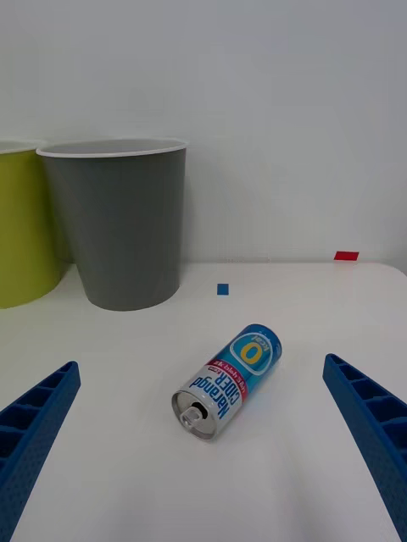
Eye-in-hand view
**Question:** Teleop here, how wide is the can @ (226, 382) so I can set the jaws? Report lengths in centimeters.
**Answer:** I'd put it at 5.1 centimeters.

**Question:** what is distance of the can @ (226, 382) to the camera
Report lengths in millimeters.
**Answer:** Around 308 millimeters.

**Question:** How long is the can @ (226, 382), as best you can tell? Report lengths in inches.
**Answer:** I'd put the can @ (226, 382) at 5.4 inches.

